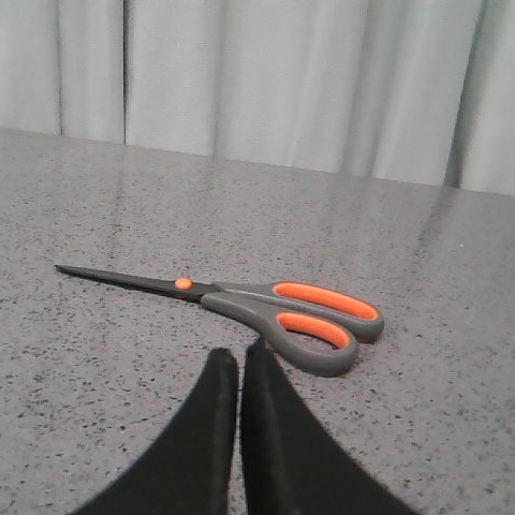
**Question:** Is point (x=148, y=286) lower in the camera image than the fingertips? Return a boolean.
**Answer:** false

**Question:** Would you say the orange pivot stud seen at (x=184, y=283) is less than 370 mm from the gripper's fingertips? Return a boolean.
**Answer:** true

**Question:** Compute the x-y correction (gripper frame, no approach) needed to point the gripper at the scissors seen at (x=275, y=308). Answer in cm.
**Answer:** right 2 cm and down 7 cm

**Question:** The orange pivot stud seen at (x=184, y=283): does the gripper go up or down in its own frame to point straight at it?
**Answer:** down

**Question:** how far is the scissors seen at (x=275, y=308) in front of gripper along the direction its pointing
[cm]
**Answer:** 17 cm

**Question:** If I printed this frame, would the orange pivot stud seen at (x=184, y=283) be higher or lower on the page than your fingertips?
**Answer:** higher

